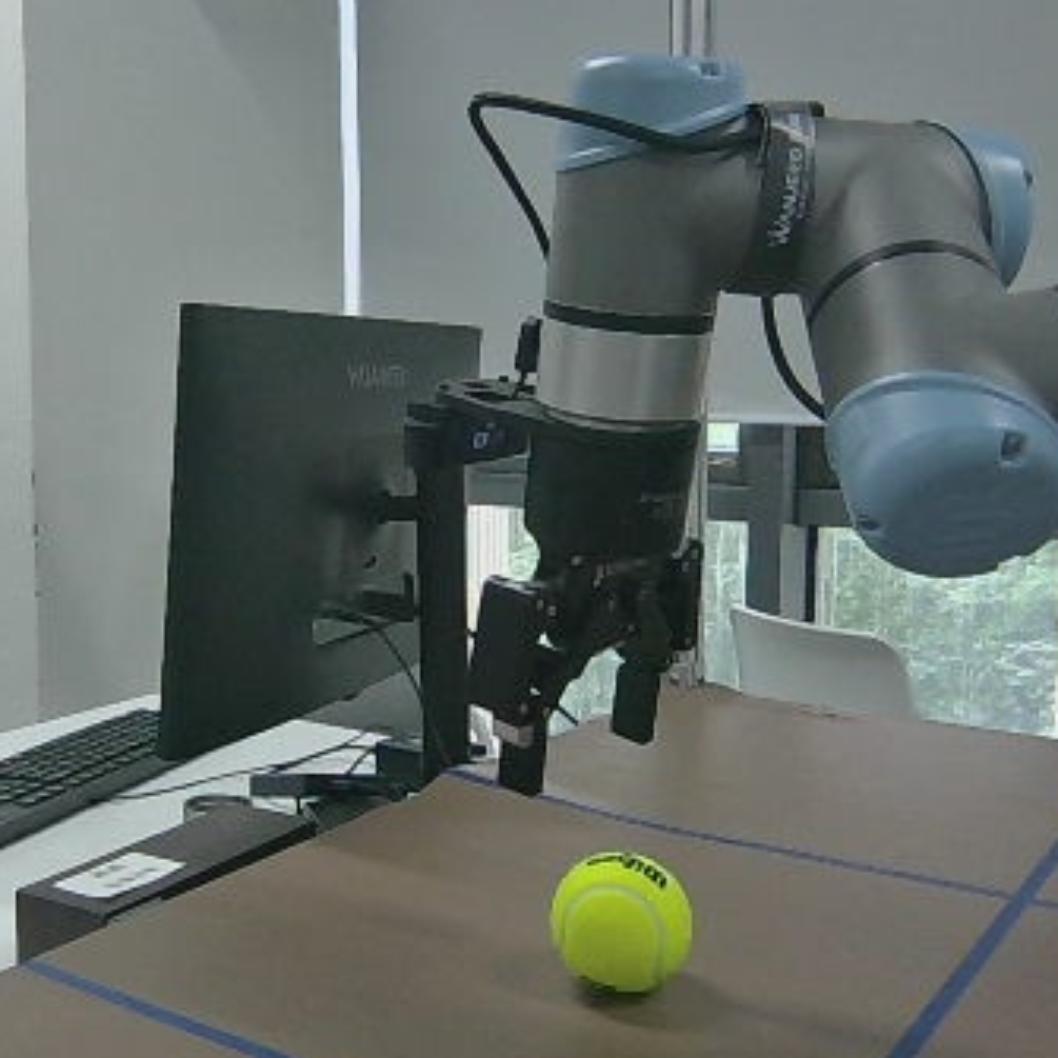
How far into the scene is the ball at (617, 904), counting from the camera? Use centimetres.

69.8 centimetres

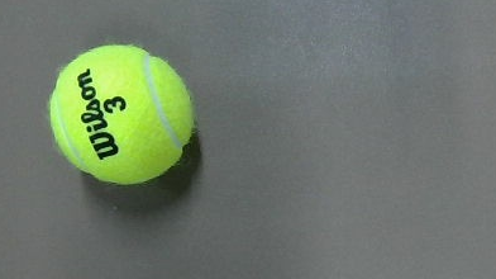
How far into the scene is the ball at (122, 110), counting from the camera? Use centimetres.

26.8 centimetres

